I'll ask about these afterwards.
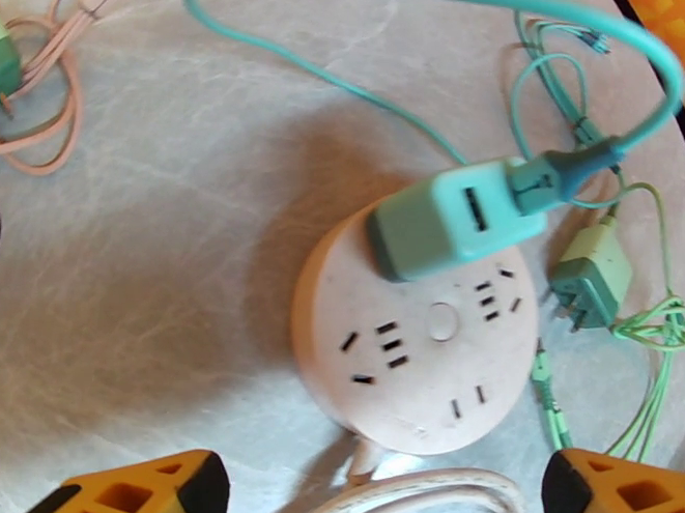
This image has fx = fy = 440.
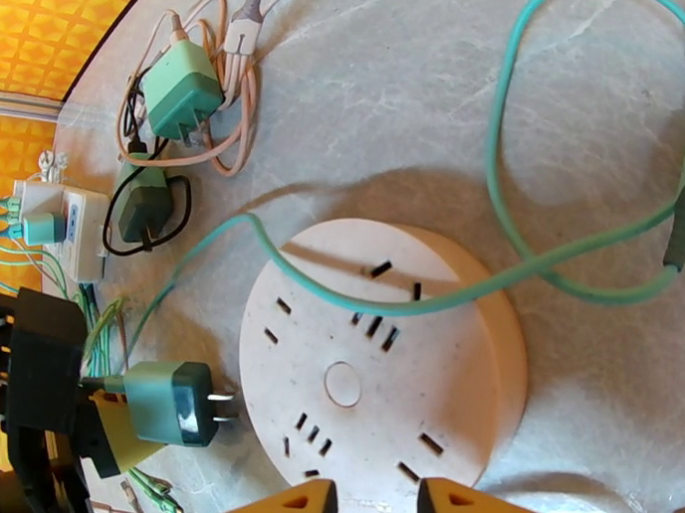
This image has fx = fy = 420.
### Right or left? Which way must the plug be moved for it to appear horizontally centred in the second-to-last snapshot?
Left

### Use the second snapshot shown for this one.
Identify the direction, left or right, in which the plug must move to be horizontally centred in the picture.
Right

